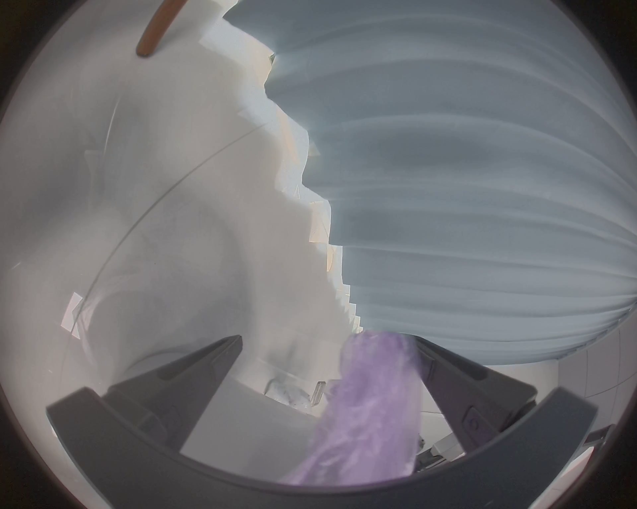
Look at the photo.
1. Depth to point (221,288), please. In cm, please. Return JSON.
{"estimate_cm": 25.6}
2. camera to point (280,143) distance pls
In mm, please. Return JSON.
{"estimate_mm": 343}
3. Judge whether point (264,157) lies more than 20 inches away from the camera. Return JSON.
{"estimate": false}
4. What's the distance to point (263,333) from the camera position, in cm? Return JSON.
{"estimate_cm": 35.0}
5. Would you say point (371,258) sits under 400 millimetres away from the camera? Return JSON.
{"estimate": false}
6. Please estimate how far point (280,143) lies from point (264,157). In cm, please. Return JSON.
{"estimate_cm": 6.7}
